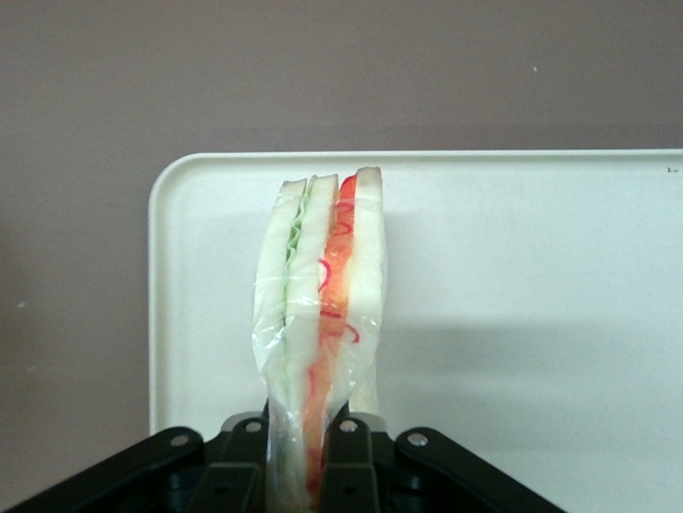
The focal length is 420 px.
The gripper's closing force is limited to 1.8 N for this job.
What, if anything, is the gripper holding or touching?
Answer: The gripper is holding a sandwich in clear plastic wrapping.
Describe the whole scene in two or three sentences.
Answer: A black two-sided gripper reaches in from the bottom of the view with a wrapped sandwich between its jaws. The sandwich has white bread with green and orange-red fillings. Behind it are a white tray with rounded corners and a plain grey-brown surface.
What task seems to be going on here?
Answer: The gripper seems to be picking up a wrapped sandwich from a white tray or placing it there.
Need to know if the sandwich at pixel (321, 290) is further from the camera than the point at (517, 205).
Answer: no
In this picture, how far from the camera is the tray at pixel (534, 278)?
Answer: around 265 mm
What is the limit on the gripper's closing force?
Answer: 1.8 N
